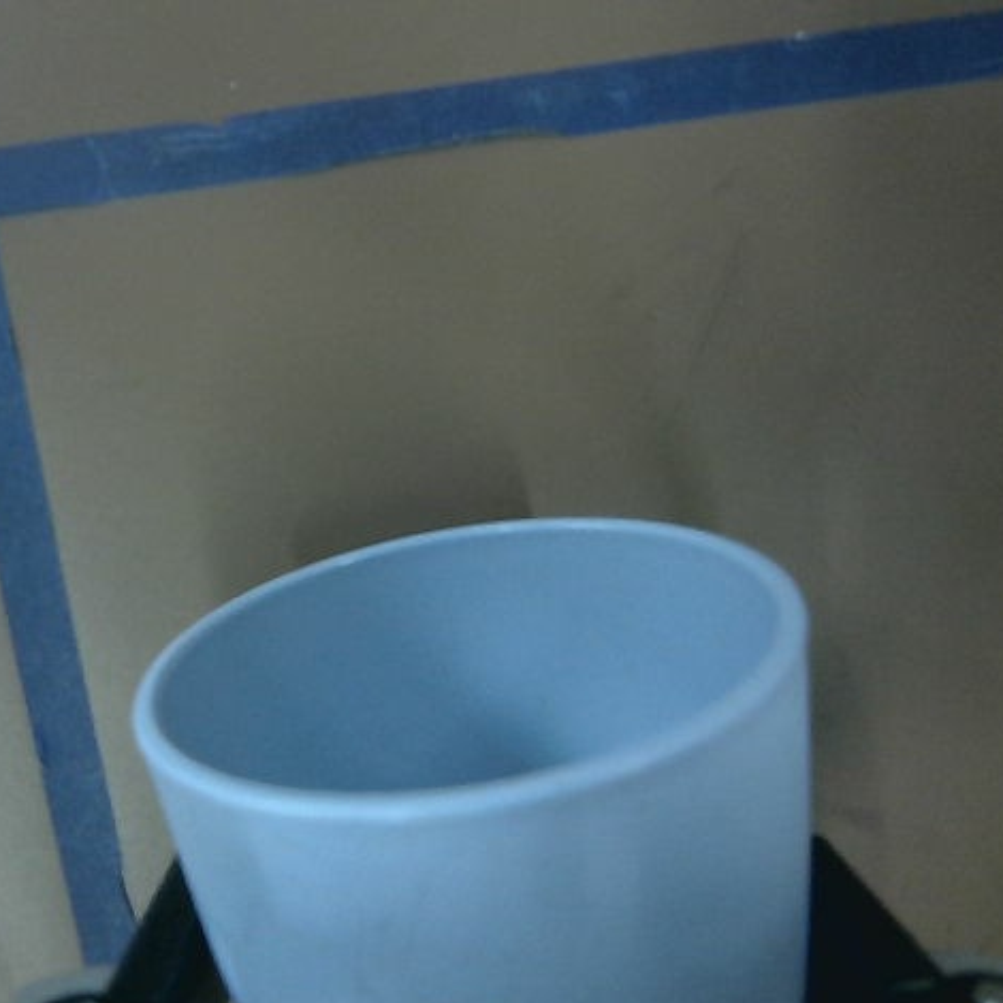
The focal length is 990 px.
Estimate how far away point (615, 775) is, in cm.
10.0
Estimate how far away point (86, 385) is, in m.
0.154
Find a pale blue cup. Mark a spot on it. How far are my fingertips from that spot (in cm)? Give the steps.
Where the fingertips would meet: pixel (496, 872), depth ≈ 16.0 cm
Pale blue cup: pixel (476, 769), depth ≈ 16.5 cm
Ahead = object depth - fingertip depth = 16.5 - 16.0 = 0.5 cm
Right of the fingertips ≈ -0.3 cm
Down from the fingertips ≈ -1.6 cm
Straight-line distance = sqrt(ahead^2 + right^2 + down^2) = sqrt(0.5^2 + (-0.3)^2 + (-1.6)^2) = 1.7 cm
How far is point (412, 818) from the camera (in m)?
0.094
